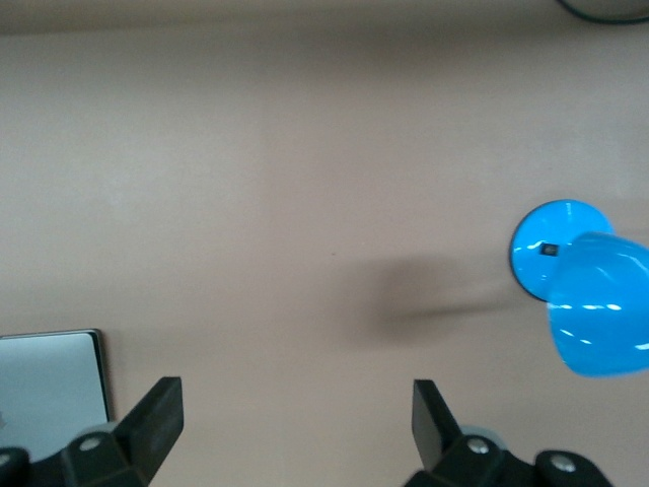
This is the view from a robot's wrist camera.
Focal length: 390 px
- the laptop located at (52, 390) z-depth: 20.9 in.
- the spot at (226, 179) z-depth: 20.4 in.
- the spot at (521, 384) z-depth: 21.8 in.
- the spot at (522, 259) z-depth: 20.8 in.
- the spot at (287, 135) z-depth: 20.3 in.
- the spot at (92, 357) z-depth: 20.8 in.
